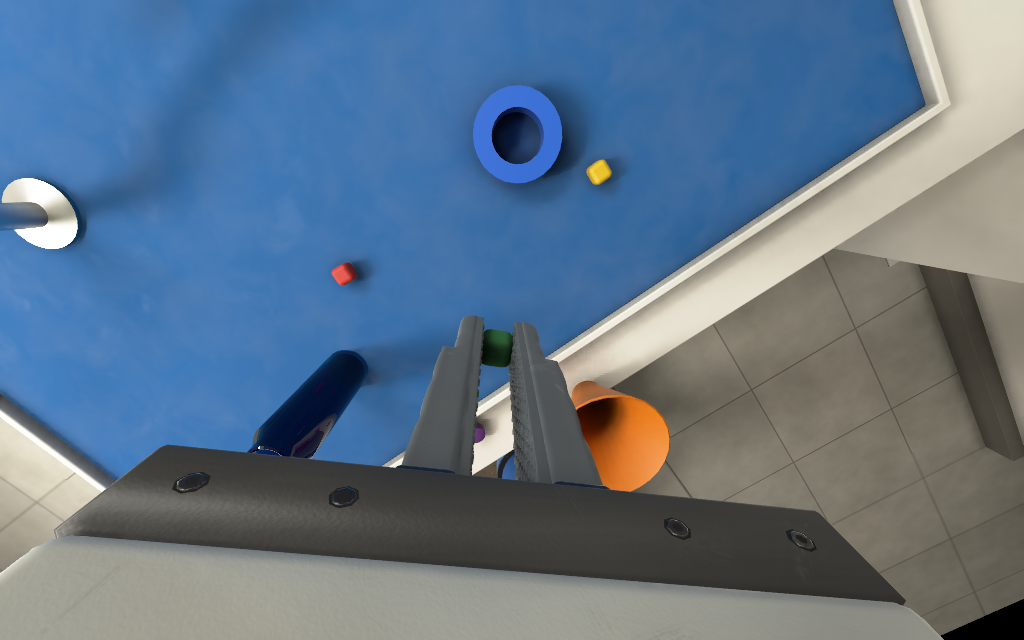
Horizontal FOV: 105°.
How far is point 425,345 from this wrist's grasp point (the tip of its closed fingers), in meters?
0.18

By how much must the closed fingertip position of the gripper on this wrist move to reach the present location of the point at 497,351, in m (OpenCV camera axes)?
(0.001, 0.005, -0.016)

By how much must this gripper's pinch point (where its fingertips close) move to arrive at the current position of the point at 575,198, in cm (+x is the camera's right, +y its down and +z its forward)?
(6.2, -11.5, 13.0)

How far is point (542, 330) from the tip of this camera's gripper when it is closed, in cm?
17.1

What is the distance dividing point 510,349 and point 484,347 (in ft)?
0.04

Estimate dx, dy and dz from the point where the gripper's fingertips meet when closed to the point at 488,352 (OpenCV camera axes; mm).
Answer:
(-3, 5, -16)

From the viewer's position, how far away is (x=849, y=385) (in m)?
1.45

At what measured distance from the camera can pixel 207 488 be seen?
63 millimetres

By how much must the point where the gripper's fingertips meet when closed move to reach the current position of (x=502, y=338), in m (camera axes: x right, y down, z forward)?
(0.004, -0.002, -0.015)

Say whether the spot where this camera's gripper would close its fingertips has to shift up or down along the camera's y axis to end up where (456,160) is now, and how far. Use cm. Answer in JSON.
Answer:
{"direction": "up", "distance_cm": 14.2}

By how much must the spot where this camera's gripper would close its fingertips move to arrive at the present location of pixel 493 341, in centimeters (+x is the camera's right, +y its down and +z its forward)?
(-0.1, 0.0, -1.7)

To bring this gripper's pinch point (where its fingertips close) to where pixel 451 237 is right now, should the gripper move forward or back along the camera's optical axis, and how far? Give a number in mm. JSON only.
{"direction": "forward", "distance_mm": 137}

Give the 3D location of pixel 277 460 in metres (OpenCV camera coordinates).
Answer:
(-0.042, 0.025, 0.072)

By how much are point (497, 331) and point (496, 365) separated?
17 mm

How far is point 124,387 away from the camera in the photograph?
0.38 metres

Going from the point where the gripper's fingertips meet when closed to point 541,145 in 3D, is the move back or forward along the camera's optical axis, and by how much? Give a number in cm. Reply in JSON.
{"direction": "forward", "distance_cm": 10.3}

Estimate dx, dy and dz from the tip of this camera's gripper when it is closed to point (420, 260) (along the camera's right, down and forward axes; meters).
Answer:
(-0.073, -0.063, 0.142)

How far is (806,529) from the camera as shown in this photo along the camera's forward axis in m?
0.08

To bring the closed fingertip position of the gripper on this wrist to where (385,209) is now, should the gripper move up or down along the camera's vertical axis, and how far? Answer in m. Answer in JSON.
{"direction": "up", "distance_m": 0.104}

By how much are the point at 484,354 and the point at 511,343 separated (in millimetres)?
14
